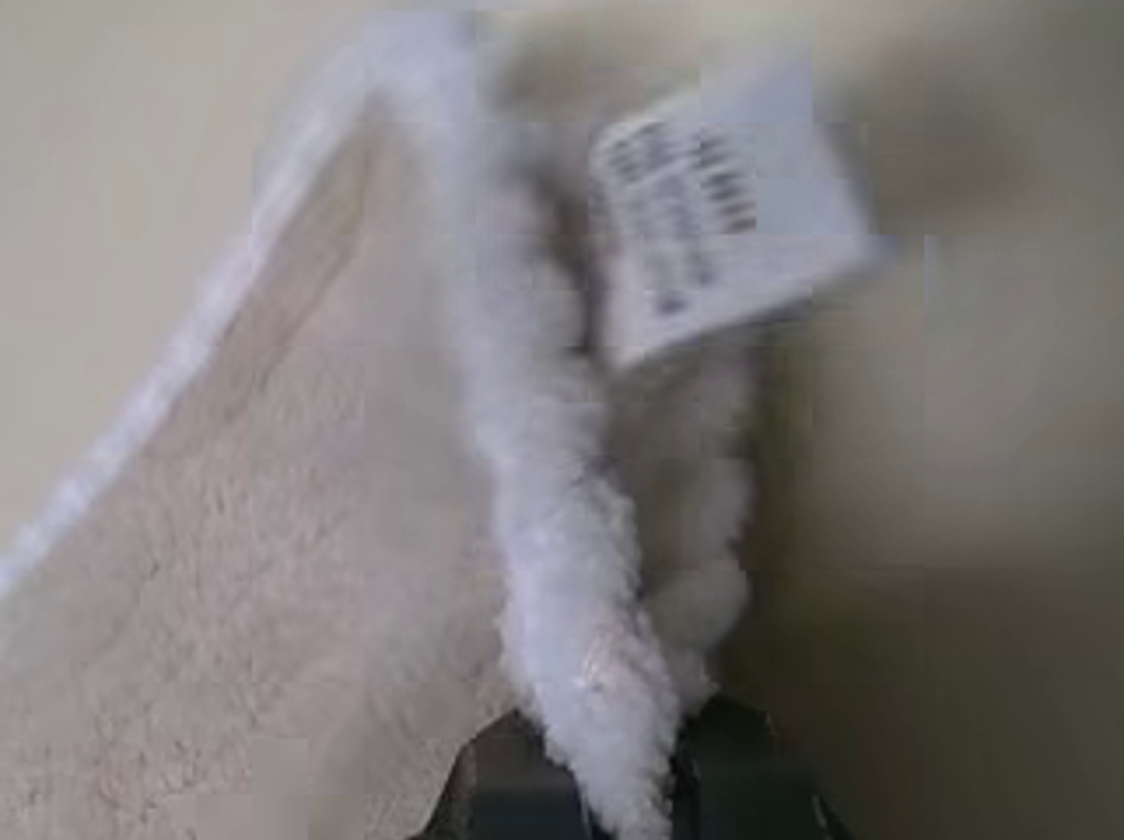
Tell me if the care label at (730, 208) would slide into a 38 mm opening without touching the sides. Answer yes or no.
yes
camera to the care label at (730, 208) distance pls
9.6 cm
